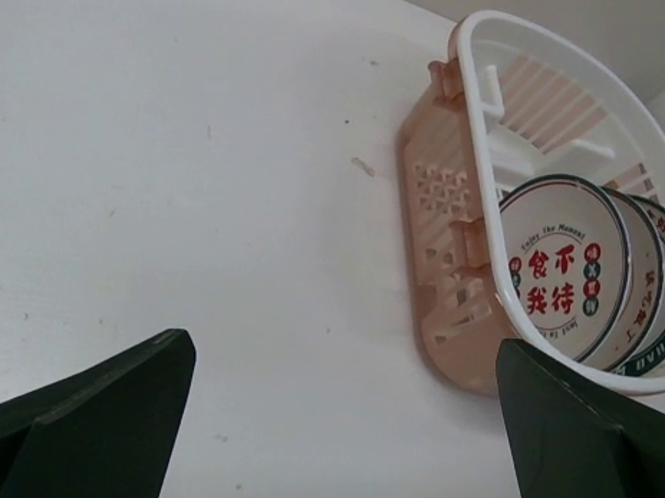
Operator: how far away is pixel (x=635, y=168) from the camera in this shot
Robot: Around 68 centimetres.
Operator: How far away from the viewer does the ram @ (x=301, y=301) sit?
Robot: I don't see the ram anywhere in the frame.
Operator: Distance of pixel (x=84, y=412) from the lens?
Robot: Maybe 10 centimetres.
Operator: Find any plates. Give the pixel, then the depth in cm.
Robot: (x=563, y=284), 52 centimetres
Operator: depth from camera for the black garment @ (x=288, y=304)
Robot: I don't see any black garment in this image.
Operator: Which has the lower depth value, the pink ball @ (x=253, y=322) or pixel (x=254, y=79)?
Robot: I can't tell, because I don't see any pink ball.
